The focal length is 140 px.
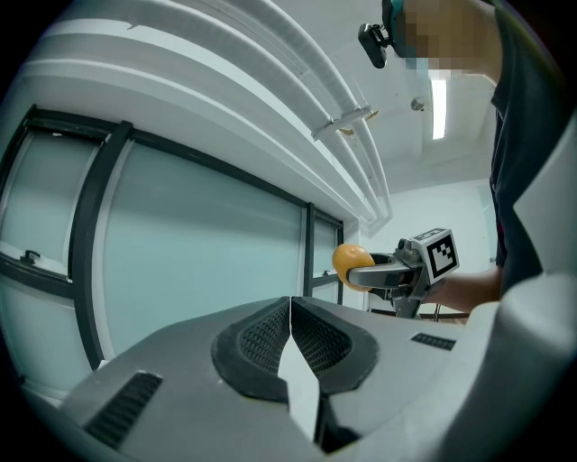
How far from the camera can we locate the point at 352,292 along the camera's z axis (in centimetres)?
192.4

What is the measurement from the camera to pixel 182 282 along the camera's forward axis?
0.655 m

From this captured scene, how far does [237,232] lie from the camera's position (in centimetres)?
97.4

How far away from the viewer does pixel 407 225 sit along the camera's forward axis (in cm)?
228.8

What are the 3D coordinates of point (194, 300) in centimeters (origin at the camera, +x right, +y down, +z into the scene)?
(-59.8, 44.3, 68.4)

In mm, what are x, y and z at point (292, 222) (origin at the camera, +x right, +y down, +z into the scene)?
(22, -79, 1447)

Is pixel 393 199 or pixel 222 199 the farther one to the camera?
pixel 393 199

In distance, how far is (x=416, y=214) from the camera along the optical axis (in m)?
2.201

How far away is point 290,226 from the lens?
1418 mm

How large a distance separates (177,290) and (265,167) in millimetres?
997

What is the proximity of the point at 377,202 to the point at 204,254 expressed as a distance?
2.363 meters

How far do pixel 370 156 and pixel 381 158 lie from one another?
2.330 meters

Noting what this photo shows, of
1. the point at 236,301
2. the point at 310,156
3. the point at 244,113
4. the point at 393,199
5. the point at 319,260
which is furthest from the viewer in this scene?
the point at 393,199

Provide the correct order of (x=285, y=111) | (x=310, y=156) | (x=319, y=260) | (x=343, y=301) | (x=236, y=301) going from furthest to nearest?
(x=343, y=301), (x=319, y=260), (x=310, y=156), (x=236, y=301), (x=285, y=111)

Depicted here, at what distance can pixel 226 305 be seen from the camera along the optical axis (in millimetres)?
835

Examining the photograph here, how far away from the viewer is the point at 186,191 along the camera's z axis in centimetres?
72.2

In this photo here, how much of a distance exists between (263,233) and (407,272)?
1.072m

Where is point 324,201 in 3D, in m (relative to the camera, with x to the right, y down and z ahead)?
(0.381, -0.320, 1.501)

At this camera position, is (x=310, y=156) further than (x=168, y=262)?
Yes

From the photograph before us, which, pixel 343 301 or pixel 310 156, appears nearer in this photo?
pixel 310 156

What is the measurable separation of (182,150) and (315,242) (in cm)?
160.2

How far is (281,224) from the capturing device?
132.4 cm

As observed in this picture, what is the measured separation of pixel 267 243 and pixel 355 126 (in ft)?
3.707
